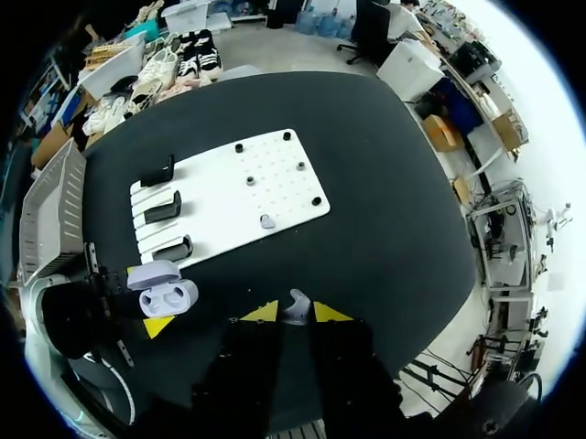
The surface at (204, 156) lies at roughly 262 millimetres from the camera.
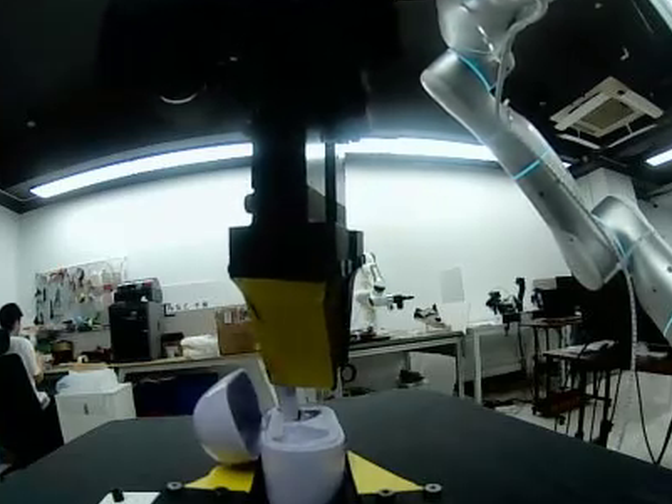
The surface at (27, 334) lies at roughly 2510 millimetres from the camera.
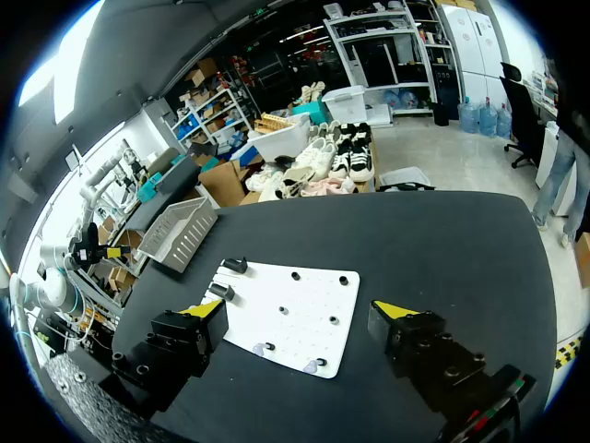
The surface at (277, 249) lies at roughly 387 millimetres from the camera.
